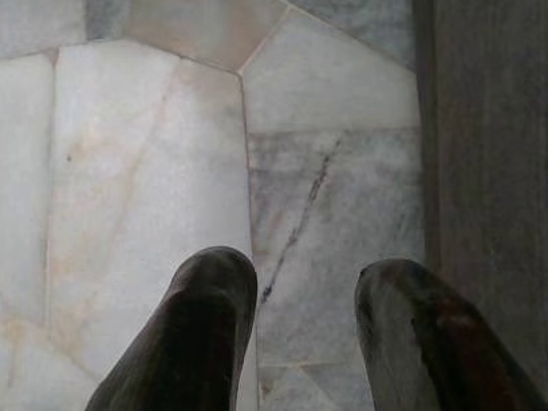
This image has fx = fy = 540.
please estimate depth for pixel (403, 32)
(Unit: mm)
735 mm
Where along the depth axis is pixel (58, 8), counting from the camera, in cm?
70.1 cm
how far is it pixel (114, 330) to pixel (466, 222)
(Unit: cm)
43.2 cm
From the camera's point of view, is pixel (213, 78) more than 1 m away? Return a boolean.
False
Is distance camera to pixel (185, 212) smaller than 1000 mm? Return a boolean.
True
